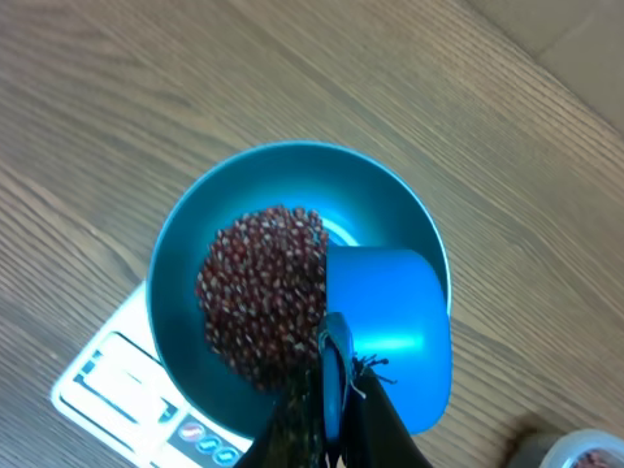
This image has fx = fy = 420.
Going by depth from the camera, is the point at (241, 321) the nearer one relative to the point at (21, 64)? (yes/no)
=> yes
Going by depth from the camera, is the point at (276, 206) the nearer one relative to the point at (173, 139)? (yes/no)
=> yes
Going by depth from the camera, is the point at (308, 412) the nearer one relative to the point at (593, 207)? (yes/no)
=> yes
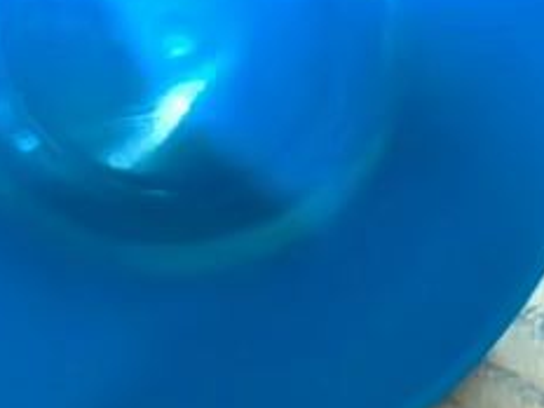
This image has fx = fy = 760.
Going by depth from the camera, is the point at (219, 230) the nearer one relative to the point at (116, 357)? (yes/no)
=> no
Going by depth from the camera, is the point at (298, 181) the nearer one relative to the point at (29, 392)? (yes/no)
=> no
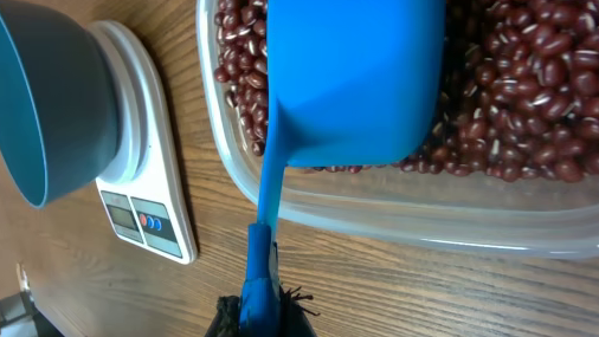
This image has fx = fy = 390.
Going by depth from the camera, is the point at (594, 166) the nearer one relative to the point at (36, 14)? (yes/no)
=> yes
Going by depth from the camera, is the point at (438, 274) the nearer one relative to the point at (141, 205)? (yes/no)
=> yes
